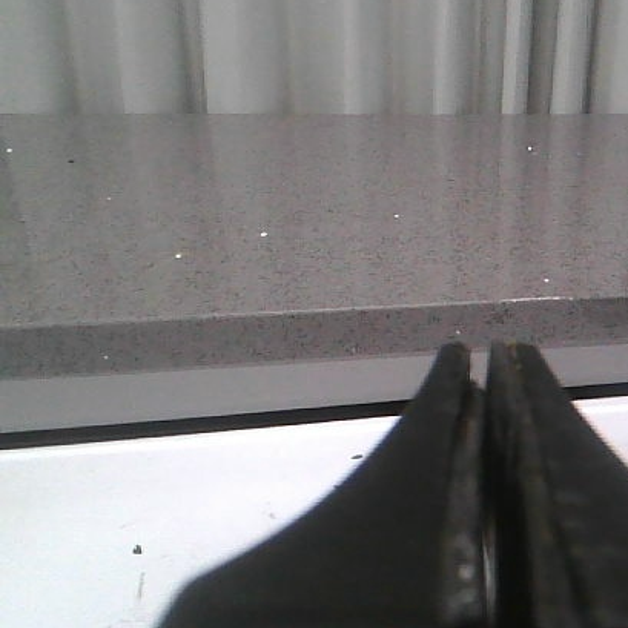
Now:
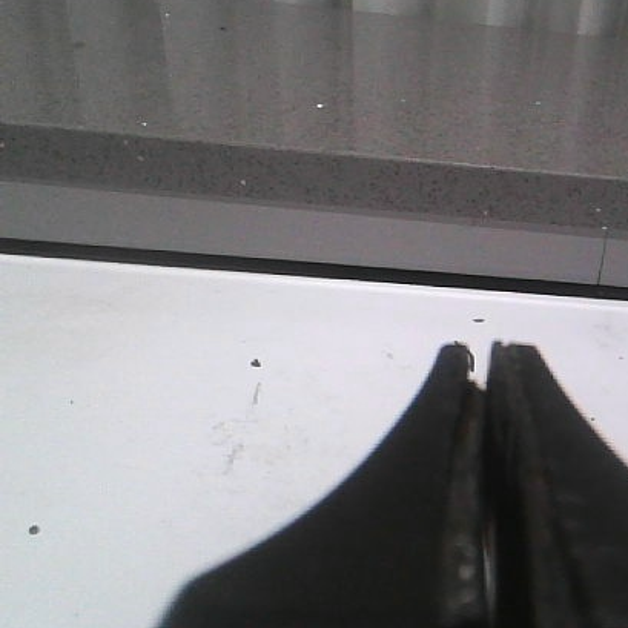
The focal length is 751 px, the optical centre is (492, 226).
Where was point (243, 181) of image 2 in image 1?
[106, 356]
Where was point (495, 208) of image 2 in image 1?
[361, 344]
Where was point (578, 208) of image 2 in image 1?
[439, 333]
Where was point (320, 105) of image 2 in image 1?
[179, 254]
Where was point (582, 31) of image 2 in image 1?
[438, 111]
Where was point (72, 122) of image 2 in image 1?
out of view
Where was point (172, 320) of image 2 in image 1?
[47, 513]
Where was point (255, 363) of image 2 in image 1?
[137, 549]
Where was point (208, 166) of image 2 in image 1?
[67, 347]
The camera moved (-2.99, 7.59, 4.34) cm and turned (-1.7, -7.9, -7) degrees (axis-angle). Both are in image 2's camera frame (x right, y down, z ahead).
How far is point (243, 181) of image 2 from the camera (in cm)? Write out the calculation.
In image 1: (106, 356)
Lens distortion: small
With the camera's turn undone = (106, 356) rotated by (1.7, 7.9, 7) degrees = (219, 287)
Shift in y = 287 - 181 = 106 px
Pixels from centre = 287 - 226 = 61 px
Depth = (focal length * move down - pixels from centre * move ahead) / shift = (751 * 7.59 - 61 * 4.34) / 106 = (5700.09 - 264.74) / 106 = 5435.35 / 106 = 51.3 cm
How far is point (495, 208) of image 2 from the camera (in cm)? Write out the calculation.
In image 1: (361, 344)
Lens distortion: small
With the camera's turn undone = (361, 344) rotated by (1.7, 7.9, 7) degrees = (454, 309)
Shift in y = 309 - 208 = 101 px
Pixels from centre = 309 - 226 = 83 px
Depth = (focal length * move down - pixels from centre * move ahead) / shift = (751 * 7.59 - 83 * 4.34) / 101 = (5700.09 - 360.22) / 101 = 5339.87 / 101 = 52.9 cm
